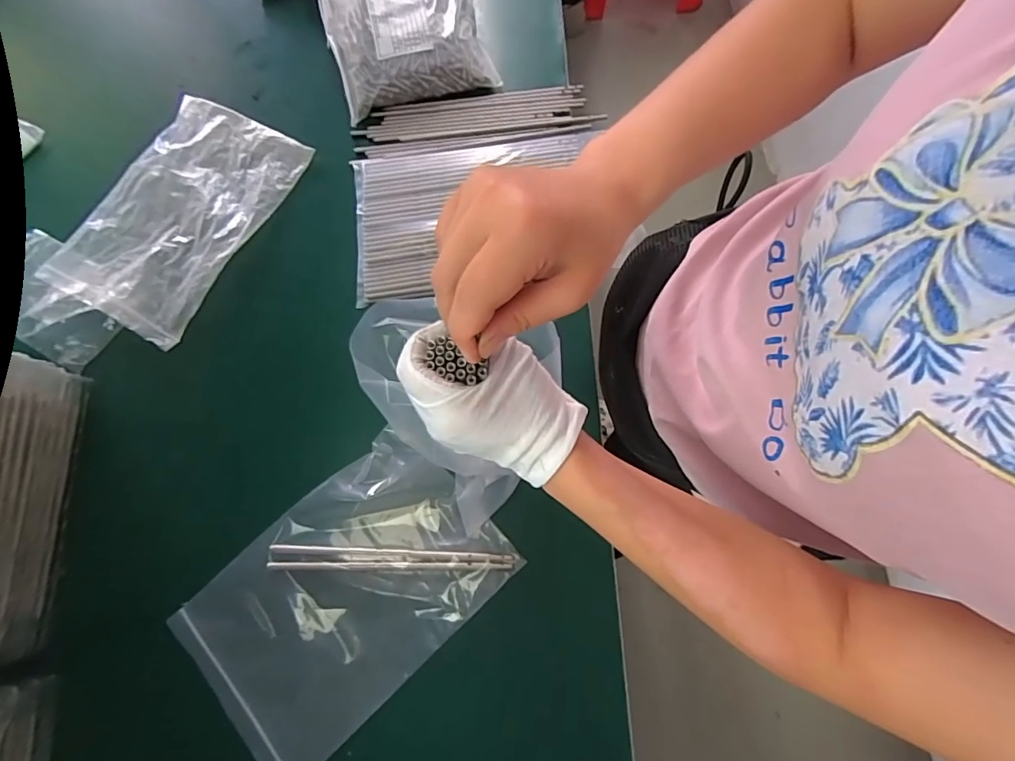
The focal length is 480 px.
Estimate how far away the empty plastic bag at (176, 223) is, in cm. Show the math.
Opposite edges: (249, 119), (103, 313)
True size: about 29.3 cm
Apparent size = sqrt((249 - 103)^2 + (313 - 119)^2) = 243 px
Depth = focal length * true size / apparent size = 480 * 29.3 / 243 = 57.9 cm
